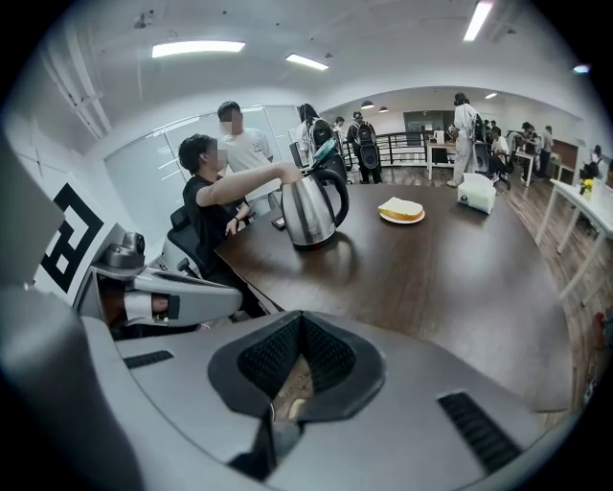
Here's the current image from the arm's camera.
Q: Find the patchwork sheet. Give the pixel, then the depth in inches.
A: Can't see any patchwork sheet
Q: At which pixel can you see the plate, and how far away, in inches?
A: (414,220), 15.1 inches
